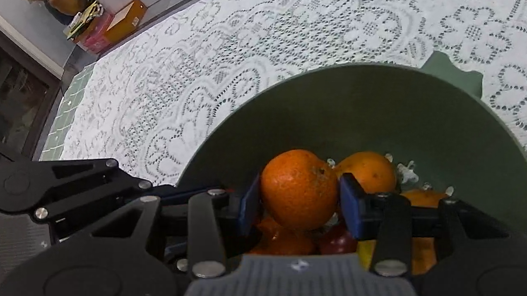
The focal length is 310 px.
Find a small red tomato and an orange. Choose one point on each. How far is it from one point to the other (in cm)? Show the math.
Small red tomato: pixel (336, 241), depth ≈ 16.9 cm
Orange: pixel (299, 185), depth ≈ 13.1 cm
Gap in the image plane ≈ 5.0 cm
Depth gap = 16.9 − 13.1 = 3.8 cm
Distance = √(gap in the image plane² + depth gap²) = √(5.0² + 3.8²) = 6.3 cm
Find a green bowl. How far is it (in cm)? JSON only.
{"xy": [428, 116], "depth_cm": 15.3}
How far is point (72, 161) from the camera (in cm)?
14.5
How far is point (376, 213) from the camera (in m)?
0.095
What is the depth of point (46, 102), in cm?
215.5
